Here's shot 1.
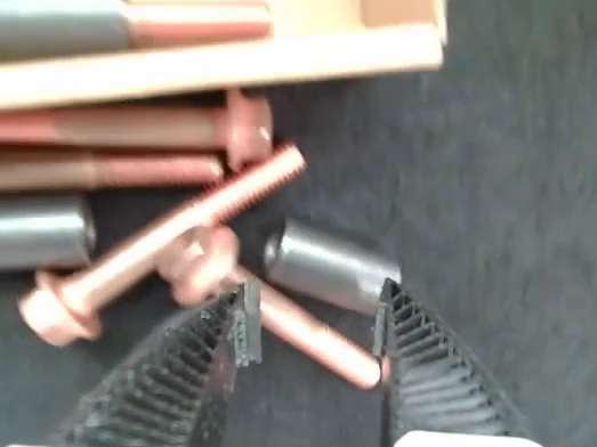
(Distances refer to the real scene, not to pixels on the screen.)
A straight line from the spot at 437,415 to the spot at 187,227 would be 7.4 cm long.
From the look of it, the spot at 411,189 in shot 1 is 14.7 cm from the camera.
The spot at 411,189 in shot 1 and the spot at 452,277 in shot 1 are 3.1 cm apart.
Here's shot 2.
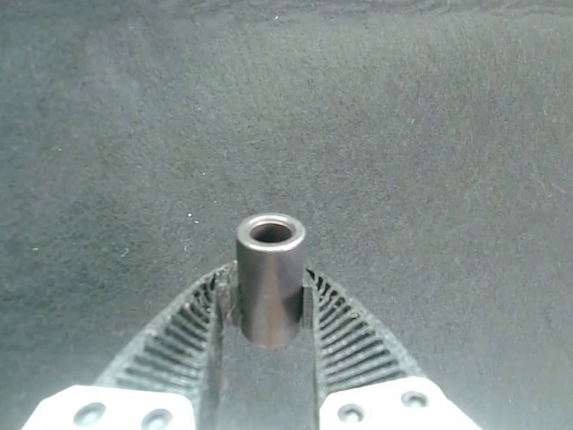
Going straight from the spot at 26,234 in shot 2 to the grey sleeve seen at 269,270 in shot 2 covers 9.5 cm.
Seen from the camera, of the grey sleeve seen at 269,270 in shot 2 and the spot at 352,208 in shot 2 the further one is the spot at 352,208 in shot 2.
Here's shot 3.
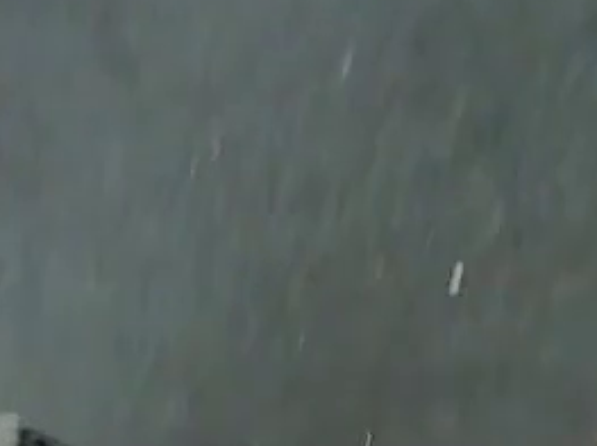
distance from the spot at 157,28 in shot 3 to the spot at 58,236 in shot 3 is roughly 3.6 cm
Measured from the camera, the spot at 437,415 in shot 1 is 8.5 cm away.
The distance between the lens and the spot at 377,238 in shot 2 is 20.2 cm.
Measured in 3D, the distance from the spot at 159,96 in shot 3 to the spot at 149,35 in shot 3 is 0.9 cm.
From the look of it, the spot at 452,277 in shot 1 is 15.5 cm from the camera.
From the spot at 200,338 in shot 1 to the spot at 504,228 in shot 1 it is 9.7 cm.
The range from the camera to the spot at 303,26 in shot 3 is 13.6 cm.
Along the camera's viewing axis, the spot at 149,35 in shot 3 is 13.4 cm out.
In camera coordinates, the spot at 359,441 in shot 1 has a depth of 16.4 cm.
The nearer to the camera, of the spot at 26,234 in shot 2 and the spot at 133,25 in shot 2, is the spot at 26,234 in shot 2.
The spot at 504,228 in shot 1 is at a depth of 15.4 cm.
